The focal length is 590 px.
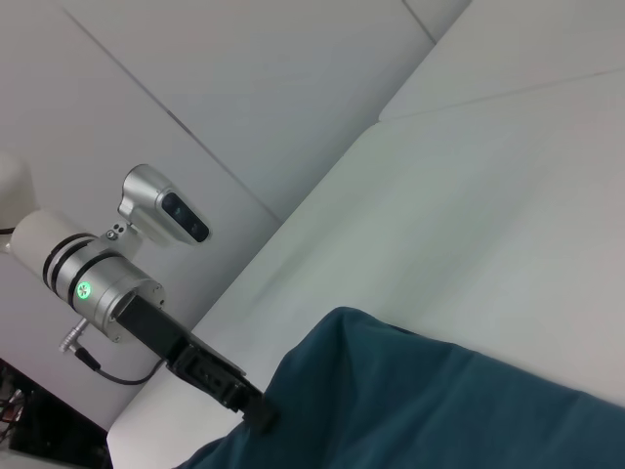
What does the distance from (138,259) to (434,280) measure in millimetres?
509

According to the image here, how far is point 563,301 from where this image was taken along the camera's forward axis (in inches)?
15.23

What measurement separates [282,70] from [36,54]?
344mm

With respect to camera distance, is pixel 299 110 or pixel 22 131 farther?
pixel 299 110

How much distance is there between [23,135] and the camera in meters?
0.782

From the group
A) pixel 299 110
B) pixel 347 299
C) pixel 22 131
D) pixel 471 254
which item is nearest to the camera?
pixel 471 254

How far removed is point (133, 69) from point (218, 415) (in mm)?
496

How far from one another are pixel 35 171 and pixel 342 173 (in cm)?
41.9

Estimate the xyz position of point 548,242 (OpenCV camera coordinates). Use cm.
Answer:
(17.0, 0.4, 43.9)

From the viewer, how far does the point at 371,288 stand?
1.900 feet

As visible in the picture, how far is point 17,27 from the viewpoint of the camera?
76.2cm

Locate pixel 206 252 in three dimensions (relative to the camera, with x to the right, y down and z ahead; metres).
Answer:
(-0.172, 0.024, 0.913)

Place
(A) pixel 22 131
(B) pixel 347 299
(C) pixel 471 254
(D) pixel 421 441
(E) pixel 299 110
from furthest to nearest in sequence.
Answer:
(E) pixel 299 110 > (A) pixel 22 131 > (B) pixel 347 299 > (C) pixel 471 254 > (D) pixel 421 441

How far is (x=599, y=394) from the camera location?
0.323 m

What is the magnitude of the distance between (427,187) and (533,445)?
371mm

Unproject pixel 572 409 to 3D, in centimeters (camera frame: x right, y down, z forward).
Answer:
(13.5, 9.1, 31.6)

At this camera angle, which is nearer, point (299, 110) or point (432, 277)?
point (432, 277)

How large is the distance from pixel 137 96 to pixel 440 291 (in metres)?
0.556

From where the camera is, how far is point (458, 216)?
21.91 inches

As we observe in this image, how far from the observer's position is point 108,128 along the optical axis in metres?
0.830

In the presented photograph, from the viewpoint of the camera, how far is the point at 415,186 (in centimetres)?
67.0

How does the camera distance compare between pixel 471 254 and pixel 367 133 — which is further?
pixel 367 133

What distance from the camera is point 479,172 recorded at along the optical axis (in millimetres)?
586
